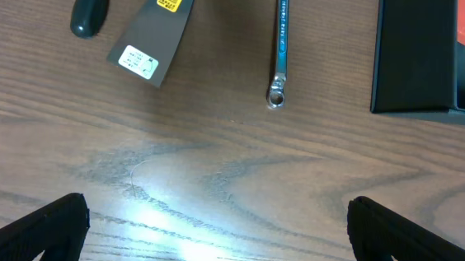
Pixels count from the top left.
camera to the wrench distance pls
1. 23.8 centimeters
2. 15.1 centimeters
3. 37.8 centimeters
1. 23.8 centimeters
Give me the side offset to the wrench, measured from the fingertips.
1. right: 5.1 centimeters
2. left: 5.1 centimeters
1. right: 5.1 centimeters
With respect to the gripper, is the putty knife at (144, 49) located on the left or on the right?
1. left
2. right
1. left
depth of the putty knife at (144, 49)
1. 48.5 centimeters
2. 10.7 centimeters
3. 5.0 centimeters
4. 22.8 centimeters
4. 22.8 centimeters
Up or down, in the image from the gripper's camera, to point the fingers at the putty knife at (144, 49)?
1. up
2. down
1. up
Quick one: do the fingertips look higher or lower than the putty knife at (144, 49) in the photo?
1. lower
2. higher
1. lower
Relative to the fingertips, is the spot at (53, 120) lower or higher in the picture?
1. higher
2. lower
1. higher
